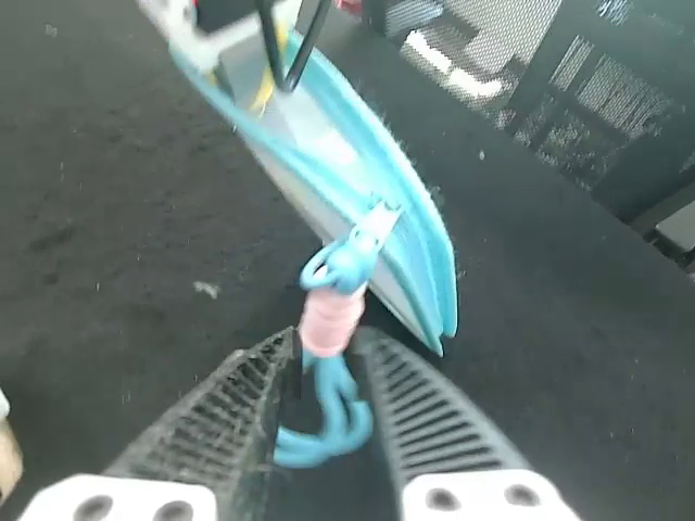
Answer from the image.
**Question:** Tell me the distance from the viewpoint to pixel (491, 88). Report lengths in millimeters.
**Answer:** 542

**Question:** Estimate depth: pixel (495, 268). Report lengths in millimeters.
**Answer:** 372

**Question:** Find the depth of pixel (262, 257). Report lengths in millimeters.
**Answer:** 338

